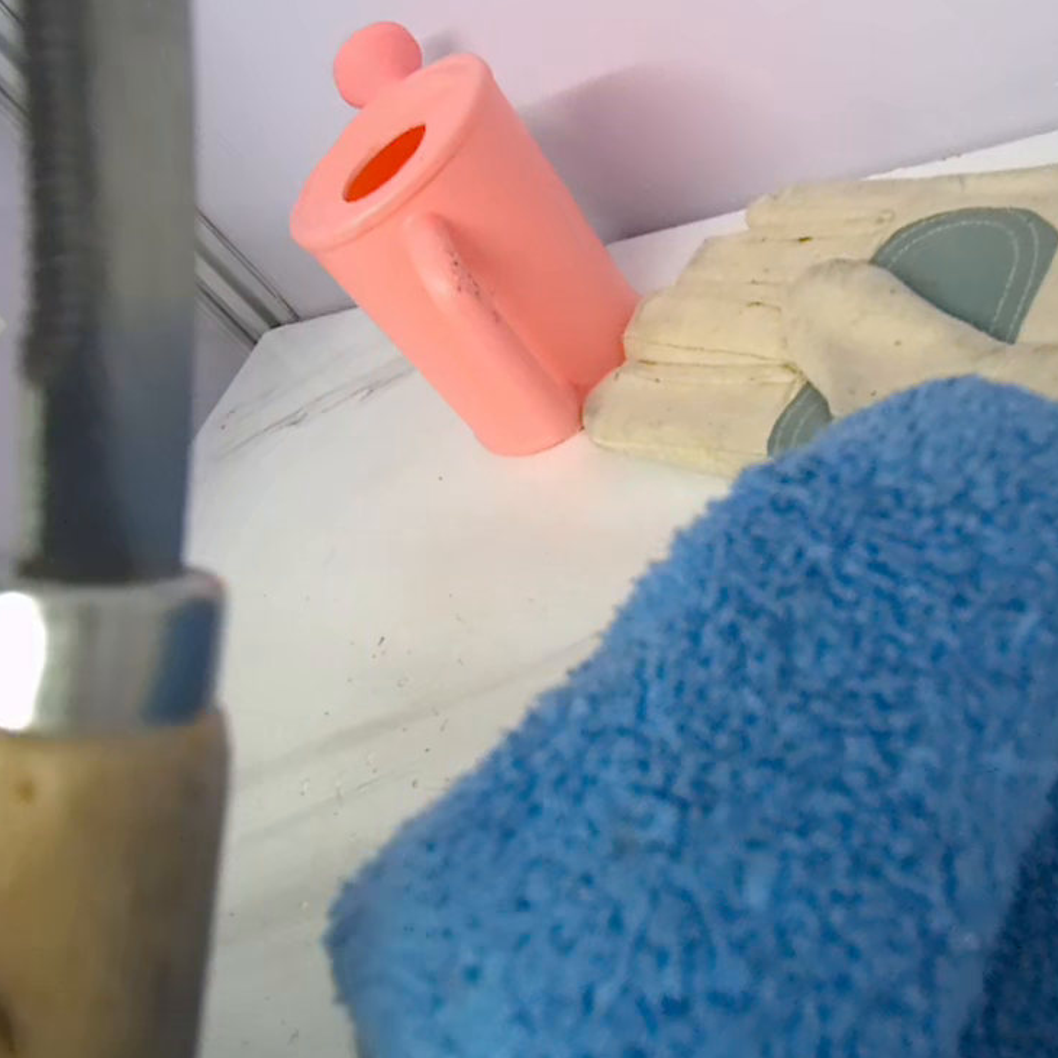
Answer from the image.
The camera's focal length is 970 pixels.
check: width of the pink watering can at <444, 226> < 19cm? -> yep
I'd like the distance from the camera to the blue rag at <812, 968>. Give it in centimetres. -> Around 6.4cm.
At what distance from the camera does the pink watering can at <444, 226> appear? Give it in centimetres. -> 33.7cm from the camera.
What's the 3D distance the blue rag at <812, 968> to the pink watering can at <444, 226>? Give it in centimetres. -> They're about 31.9cm apart.
